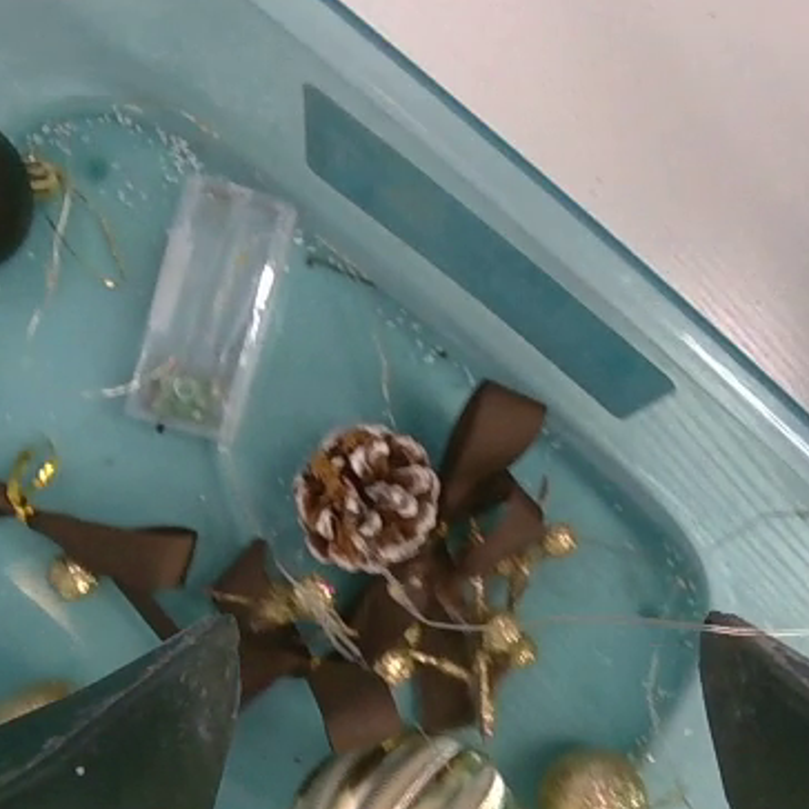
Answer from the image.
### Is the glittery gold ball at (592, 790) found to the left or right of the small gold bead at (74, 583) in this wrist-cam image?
Right

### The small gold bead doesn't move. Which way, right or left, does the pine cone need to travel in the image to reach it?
Left

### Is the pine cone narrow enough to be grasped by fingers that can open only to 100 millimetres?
Yes

